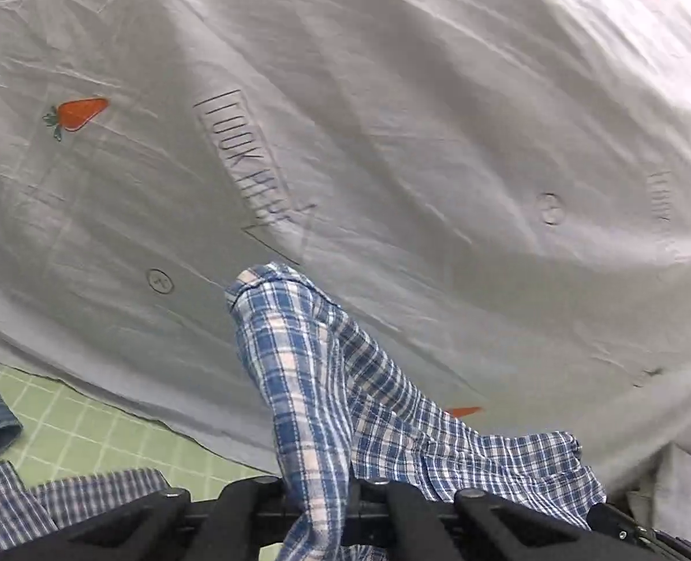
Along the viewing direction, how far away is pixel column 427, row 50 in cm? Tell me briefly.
26.5 centimetres, roughly.
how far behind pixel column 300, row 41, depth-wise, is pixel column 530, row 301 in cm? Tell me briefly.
11.5 centimetres more distance.
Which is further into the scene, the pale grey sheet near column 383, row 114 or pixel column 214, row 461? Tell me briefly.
Probably pixel column 214, row 461.
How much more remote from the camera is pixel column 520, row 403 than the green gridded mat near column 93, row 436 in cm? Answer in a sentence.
Pixel column 520, row 403 sits 11.1 centimetres further back.
